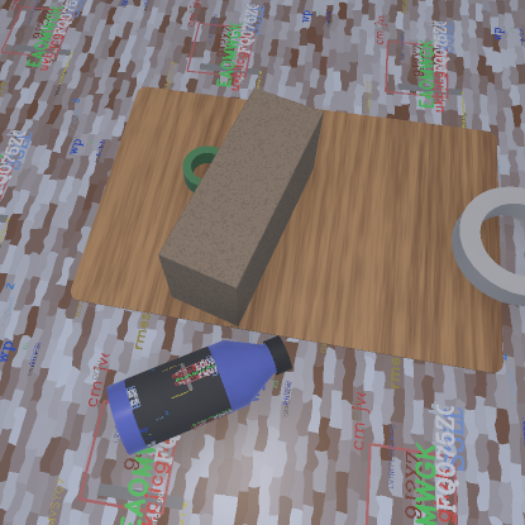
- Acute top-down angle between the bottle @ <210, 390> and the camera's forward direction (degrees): 64
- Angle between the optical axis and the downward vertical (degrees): 24
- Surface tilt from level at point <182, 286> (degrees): 90
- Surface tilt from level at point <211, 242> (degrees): 0
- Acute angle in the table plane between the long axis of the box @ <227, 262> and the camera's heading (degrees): 21
